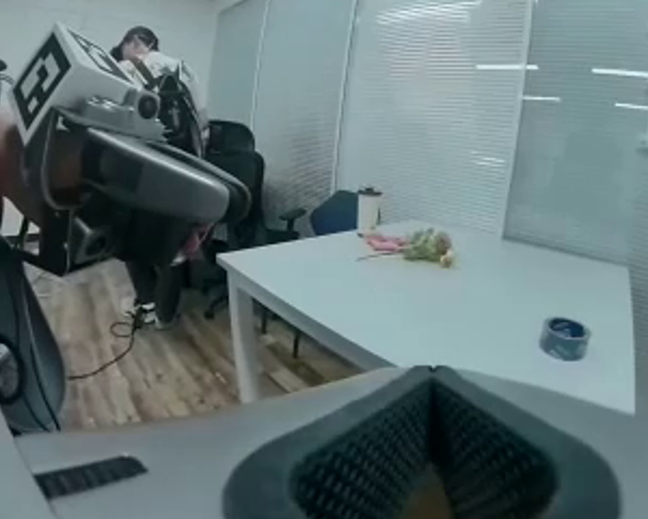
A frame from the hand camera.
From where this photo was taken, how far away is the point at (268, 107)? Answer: Roughly 2.45 m
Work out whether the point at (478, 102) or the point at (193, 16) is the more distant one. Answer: The point at (193, 16)
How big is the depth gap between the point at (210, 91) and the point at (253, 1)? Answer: Roughly 0.75 m
